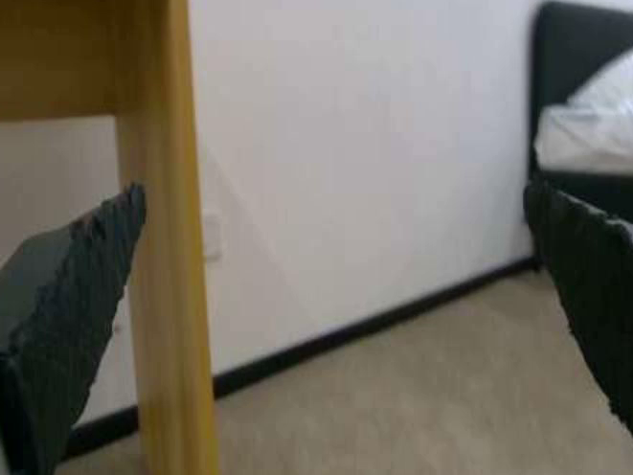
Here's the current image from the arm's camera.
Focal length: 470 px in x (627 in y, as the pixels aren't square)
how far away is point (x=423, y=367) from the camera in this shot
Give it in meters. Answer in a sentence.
The depth is 1.35 meters.

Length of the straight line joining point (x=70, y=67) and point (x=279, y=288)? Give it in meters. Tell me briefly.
About 0.67 meters apart.

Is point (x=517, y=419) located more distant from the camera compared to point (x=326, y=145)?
no

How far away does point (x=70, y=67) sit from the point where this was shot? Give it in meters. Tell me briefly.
Estimated at 0.89 meters.

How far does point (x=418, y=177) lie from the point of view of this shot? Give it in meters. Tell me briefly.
Looks like 1.59 meters.

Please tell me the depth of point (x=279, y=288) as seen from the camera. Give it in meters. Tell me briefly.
Looks like 1.32 meters.

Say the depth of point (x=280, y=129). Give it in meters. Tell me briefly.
1.27 meters from the camera.

